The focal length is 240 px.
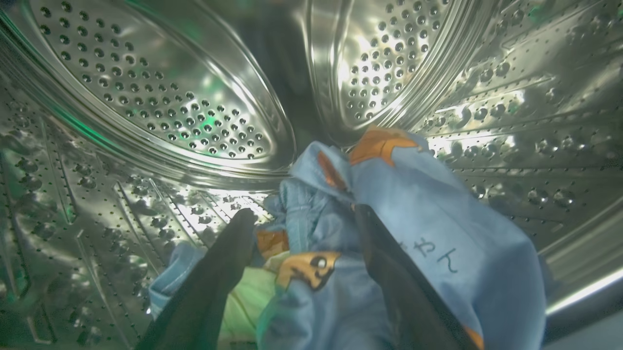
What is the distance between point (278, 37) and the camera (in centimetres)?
24.2

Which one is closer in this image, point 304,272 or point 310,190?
point 304,272

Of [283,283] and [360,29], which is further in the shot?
[360,29]

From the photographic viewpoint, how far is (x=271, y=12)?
0.230 metres

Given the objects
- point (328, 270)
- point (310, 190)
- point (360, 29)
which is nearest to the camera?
point (328, 270)

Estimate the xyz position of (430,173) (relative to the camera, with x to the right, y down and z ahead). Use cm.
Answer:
(6.7, -0.8, 13.5)

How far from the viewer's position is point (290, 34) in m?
0.240

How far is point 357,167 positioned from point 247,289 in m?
0.095

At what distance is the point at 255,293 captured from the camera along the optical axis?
0.133 meters

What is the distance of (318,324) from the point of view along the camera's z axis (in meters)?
0.098

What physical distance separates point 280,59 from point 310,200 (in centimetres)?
18.7

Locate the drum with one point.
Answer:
[146, 97]

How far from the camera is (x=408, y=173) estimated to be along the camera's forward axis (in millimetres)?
129

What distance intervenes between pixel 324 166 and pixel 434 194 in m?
0.062

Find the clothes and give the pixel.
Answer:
(428, 209)

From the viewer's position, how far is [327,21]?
0.234 metres

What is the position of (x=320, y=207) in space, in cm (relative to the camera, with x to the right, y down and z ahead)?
(0.4, 1.2, 13.9)

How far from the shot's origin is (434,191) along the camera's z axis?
0.121 m

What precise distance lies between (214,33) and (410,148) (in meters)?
0.235
